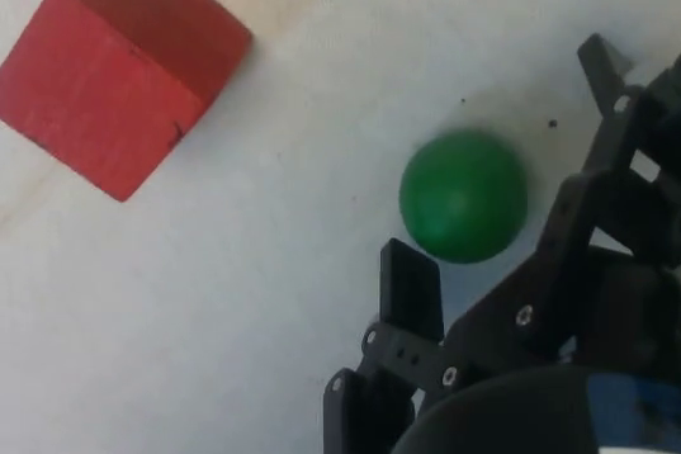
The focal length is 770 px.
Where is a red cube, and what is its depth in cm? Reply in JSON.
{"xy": [128, 51], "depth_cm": 20.5}
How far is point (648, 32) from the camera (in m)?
0.24
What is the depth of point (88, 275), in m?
0.33
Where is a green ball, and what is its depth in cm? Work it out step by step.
Location: (463, 188)
Opposite edges: (463, 131), (463, 263)
Size in pixels = 263 − 131 = 132 px
Actual size ≈ 4.3 cm
Distance = focal length × actual size ÷ size in pixels = 770 × 4.3 ÷ 132 = 25.1 cm
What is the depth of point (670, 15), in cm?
23.4
